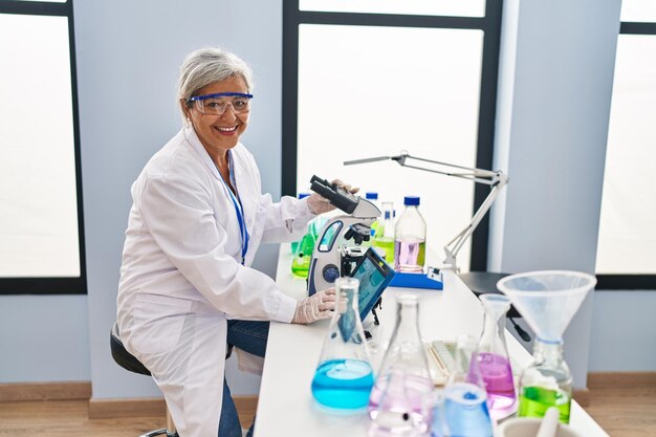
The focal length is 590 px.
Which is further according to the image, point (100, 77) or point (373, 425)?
point (100, 77)

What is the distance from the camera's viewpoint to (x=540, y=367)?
3.15ft

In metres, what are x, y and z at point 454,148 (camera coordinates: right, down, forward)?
(0.58, -0.32, 2.71)

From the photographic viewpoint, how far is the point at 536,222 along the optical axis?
2.61m

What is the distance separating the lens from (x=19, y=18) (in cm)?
247

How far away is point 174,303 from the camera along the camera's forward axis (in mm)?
1683

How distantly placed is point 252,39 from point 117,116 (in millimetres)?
625

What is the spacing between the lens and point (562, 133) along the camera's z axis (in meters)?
2.55

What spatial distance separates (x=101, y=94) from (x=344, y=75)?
1.02 m

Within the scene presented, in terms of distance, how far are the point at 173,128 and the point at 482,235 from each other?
1.46 metres

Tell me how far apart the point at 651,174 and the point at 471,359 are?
7.54ft

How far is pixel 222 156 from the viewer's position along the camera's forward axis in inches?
75.9

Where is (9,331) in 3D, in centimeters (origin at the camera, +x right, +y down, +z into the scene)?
(-142, 50, 264)

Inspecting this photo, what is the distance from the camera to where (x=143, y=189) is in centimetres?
165

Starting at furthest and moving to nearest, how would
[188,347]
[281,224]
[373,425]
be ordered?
[281,224] > [188,347] > [373,425]

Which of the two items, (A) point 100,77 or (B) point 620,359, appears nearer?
(A) point 100,77

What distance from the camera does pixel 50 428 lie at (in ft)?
8.19

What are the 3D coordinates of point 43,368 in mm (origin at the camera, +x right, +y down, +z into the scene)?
(-1290, 680, 2686)

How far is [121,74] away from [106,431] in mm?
1471

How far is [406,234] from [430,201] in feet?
2.46

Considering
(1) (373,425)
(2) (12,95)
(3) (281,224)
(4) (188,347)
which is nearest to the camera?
(1) (373,425)

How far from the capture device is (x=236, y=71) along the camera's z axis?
1.74 m

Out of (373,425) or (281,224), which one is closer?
(373,425)
